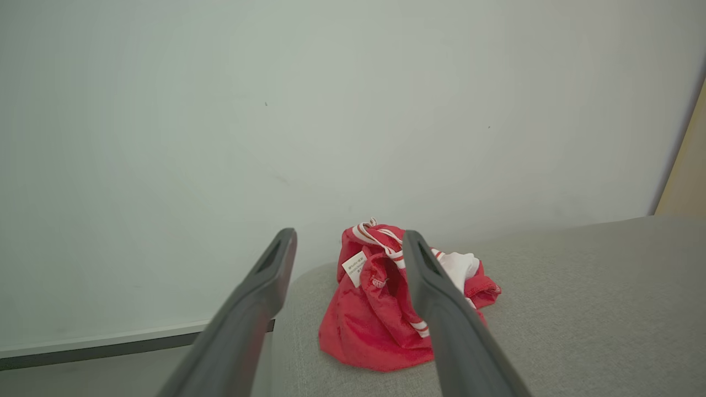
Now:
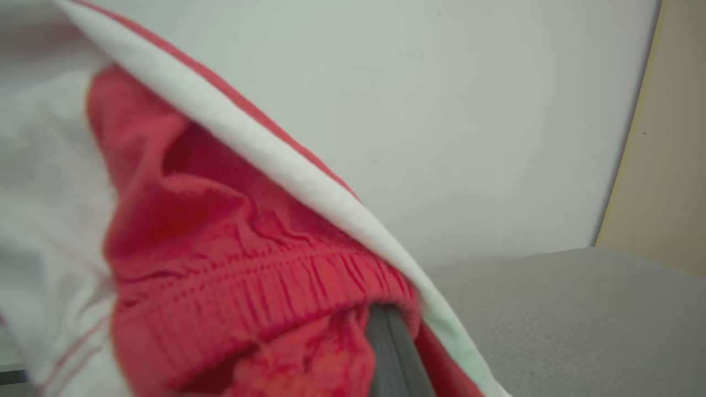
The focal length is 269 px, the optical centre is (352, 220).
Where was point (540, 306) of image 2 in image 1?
[624, 281]
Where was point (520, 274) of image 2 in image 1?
[589, 243]
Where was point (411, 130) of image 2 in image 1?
[452, 80]
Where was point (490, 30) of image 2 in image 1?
out of view
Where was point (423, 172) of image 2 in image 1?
[464, 130]
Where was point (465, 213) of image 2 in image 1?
[508, 177]
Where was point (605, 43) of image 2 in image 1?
out of view
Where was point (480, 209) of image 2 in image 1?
[525, 172]
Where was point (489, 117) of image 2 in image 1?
[542, 62]
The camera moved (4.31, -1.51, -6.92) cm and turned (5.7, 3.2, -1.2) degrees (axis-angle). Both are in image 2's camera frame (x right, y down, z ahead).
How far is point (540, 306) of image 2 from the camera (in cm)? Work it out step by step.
In image 1: (624, 281)
Lens distortion: too large to triangulate
Depth: about 42.0 cm
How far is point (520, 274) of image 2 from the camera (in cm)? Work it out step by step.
In image 1: (589, 243)
Lens distortion: too large to triangulate
Depth: about 52.7 cm
